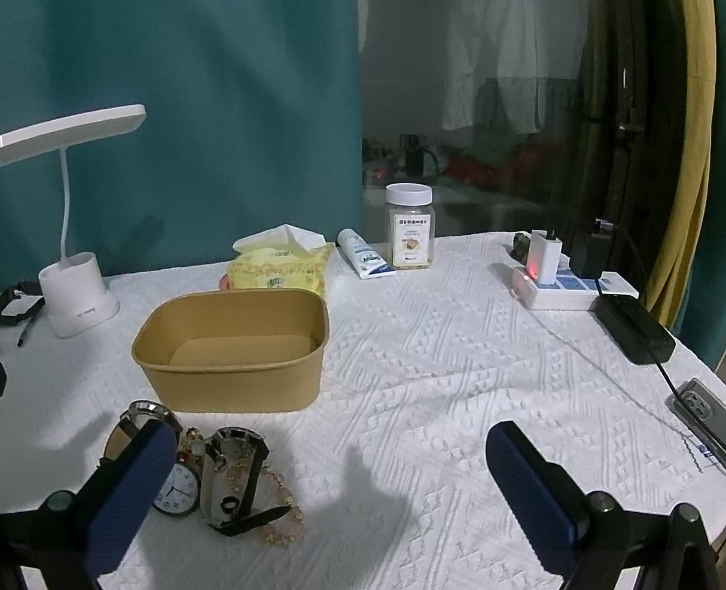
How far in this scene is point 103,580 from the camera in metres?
0.130

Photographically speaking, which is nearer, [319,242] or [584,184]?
[319,242]

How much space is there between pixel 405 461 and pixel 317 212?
392 millimetres

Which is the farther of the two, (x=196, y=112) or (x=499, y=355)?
(x=196, y=112)

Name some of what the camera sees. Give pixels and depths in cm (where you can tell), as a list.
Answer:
- silver wristwatch [137, 422]
- pocket watch [176, 491]: 19.9 cm
- yellow tissue pack [278, 267]: 41.1 cm
- white desk lamp [75, 273]: 37.1 cm
- tube [365, 261]: 51.3 cm
- jar [409, 228]: 49.0 cm

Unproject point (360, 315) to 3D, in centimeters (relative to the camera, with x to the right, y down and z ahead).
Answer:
(-0.3, 2.3, 41.2)

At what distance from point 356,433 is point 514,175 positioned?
1.324m

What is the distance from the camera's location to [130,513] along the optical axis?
0.062m

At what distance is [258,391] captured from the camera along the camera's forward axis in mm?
266

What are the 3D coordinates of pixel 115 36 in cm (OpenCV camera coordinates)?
(-31.1, -35.1, 30.6)

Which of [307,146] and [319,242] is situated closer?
[319,242]

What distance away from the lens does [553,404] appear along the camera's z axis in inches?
11.13

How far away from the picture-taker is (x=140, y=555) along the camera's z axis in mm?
154

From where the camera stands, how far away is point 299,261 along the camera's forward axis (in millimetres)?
421

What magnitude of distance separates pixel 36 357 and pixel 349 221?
1.606 ft

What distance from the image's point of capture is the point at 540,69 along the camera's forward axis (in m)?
1.059

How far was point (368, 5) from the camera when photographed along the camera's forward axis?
0.968 meters

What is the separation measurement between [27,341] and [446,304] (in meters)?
0.557
